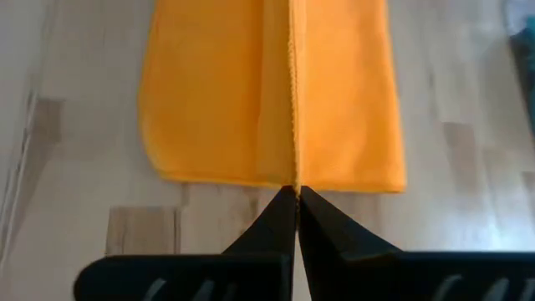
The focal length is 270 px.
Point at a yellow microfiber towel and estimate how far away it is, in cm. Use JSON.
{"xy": [268, 103], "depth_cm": 19.2}
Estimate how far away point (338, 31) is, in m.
0.231
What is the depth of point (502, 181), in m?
0.255
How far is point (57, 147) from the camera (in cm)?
15.4
